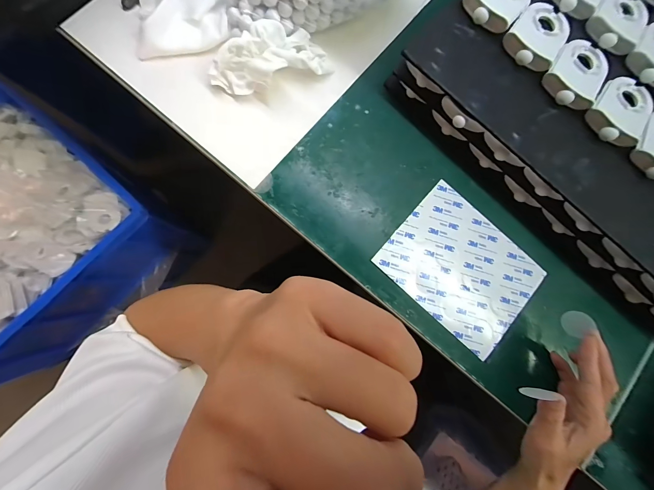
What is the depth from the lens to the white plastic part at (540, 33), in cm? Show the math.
Edge pixels: (560, 12), (519, 64)
Real size across the view: about 7.3 cm
Size in pixels = sqrt((560 - 519)^2 + (64 - 12)^2) = 66 px
Focal length: about 290 px
Depth = focal length * real size / size in pixels = 290 * 7.3 / 66 = 32.1 cm
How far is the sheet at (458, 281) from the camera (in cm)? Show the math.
Edge pixels: (406, 217), (518, 316)
Real size across the view: about 17.7 cm
Size in pixels = sqrt((518 - 406)^2 + (316 - 217)^2) = 149 px
Depth = focal length * real size / size in pixels = 290 * 17.7 / 149 = 34.4 cm
